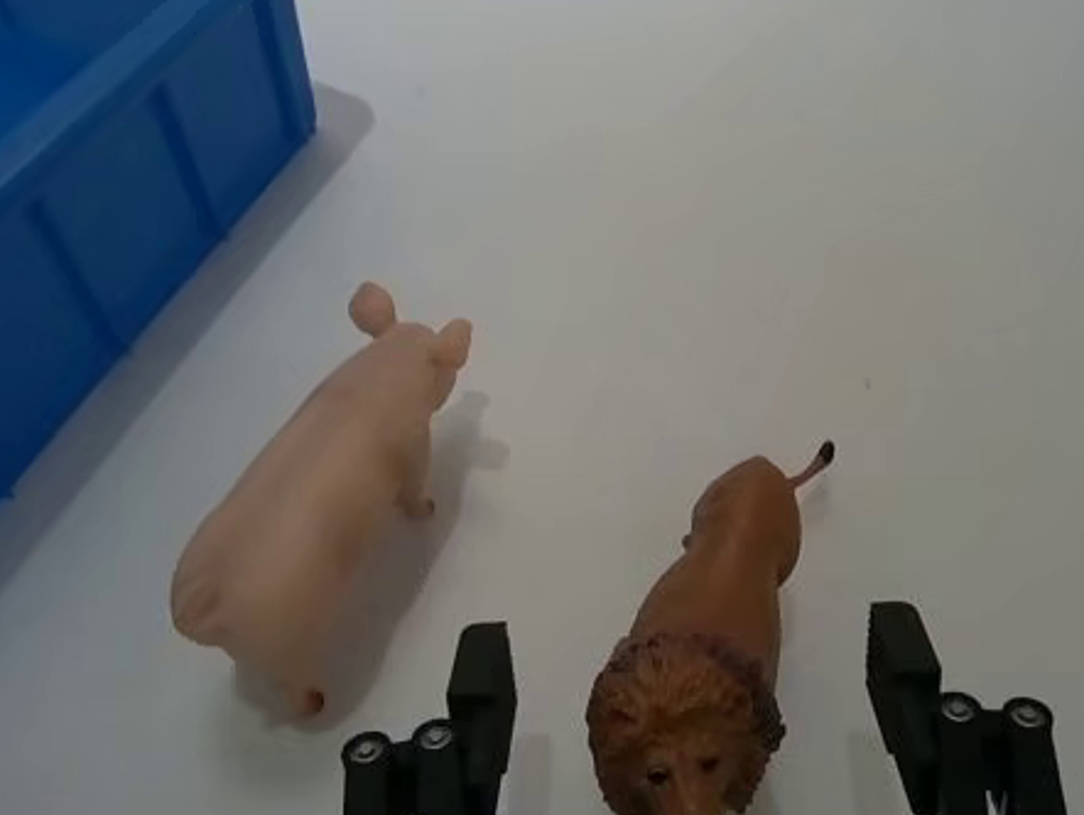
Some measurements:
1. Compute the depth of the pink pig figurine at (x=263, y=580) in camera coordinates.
roughly 174 mm
